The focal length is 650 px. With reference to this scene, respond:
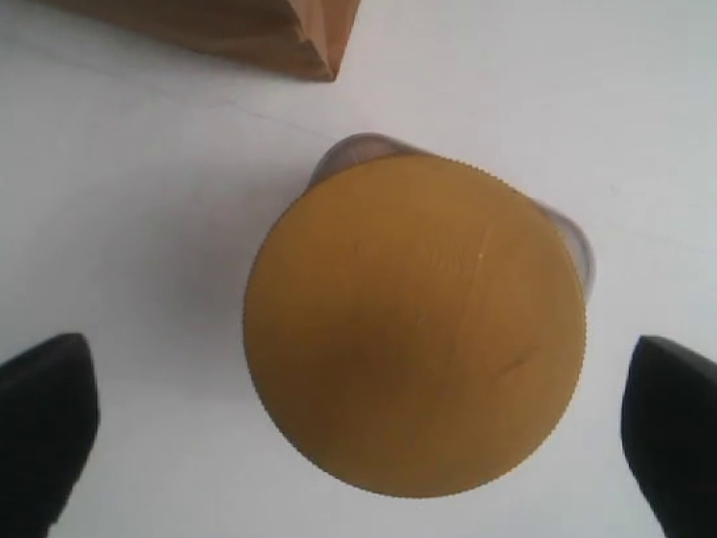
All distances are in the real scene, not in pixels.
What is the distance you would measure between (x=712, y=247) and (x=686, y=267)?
0.051 feet

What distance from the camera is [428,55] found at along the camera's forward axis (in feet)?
1.068

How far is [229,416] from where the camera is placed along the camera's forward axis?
0.347 metres

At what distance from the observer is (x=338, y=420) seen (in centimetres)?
18.0

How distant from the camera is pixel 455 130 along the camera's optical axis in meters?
0.327

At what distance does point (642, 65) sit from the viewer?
31.7 centimetres

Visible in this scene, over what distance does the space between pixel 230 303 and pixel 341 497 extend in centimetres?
11.6

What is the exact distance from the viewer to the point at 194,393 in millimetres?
347

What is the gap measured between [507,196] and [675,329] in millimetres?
198

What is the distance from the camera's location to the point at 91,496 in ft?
1.169

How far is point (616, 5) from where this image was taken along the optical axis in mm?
316

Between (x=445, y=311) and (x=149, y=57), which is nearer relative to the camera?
(x=445, y=311)

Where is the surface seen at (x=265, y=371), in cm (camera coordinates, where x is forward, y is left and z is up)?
(18.2, 2.6, -2.8)

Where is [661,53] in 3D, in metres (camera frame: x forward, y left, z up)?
(0.316, -0.148, 0.105)

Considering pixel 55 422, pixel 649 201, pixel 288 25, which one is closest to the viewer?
pixel 55 422

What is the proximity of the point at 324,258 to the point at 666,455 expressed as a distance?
9.6cm

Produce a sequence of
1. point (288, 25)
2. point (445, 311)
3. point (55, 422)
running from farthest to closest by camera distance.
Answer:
point (288, 25), point (445, 311), point (55, 422)

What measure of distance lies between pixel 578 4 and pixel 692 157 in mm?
93

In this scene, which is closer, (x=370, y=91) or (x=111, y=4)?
(x=111, y=4)

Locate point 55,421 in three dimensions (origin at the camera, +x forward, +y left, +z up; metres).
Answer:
(0.107, 0.049, -0.025)

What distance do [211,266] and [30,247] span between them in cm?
9.9

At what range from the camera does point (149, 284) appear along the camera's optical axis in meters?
0.345
